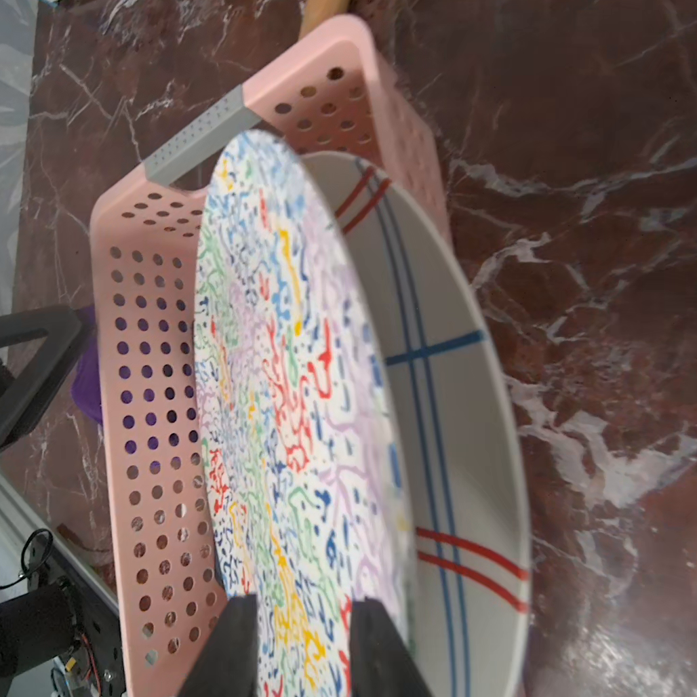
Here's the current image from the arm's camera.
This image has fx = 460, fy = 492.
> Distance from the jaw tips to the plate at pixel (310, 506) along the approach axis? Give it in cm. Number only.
6.0
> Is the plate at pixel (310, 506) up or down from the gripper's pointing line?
down
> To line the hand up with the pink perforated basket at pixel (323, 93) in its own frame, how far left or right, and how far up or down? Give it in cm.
0.3 right, then 9.4 up
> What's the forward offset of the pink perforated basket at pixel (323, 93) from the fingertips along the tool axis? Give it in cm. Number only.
16.1
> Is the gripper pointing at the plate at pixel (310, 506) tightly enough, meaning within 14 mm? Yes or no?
no
